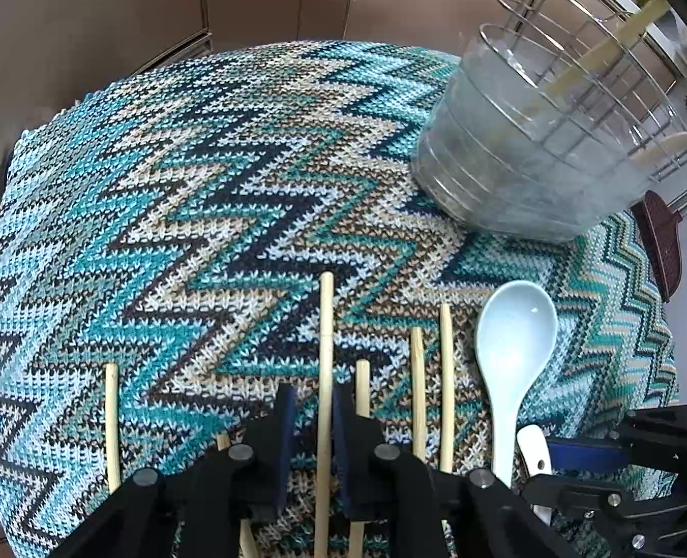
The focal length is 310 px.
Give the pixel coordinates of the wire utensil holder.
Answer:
(548, 136)

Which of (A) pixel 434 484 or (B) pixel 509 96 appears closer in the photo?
(A) pixel 434 484

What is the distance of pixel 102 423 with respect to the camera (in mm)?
94

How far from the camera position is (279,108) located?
0.174 m

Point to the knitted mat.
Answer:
(167, 197)

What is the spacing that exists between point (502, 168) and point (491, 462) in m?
0.129

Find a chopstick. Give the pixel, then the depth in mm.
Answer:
[325,375], 119 mm

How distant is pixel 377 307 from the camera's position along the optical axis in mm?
136

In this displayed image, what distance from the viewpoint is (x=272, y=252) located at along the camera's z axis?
0.449 ft

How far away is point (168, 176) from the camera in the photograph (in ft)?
0.469

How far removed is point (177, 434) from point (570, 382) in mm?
207

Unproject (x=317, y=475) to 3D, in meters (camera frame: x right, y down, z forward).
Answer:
(-0.009, 0.077, 0.105)

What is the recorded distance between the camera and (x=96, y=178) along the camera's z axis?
13.6 cm

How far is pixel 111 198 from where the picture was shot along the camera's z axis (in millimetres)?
133

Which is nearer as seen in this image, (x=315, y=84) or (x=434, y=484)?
(x=434, y=484)

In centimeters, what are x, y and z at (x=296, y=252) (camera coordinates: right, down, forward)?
(-2.1, -1.2, 13.9)

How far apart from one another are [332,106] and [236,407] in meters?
0.182

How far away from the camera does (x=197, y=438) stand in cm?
10.2

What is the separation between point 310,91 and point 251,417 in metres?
0.198
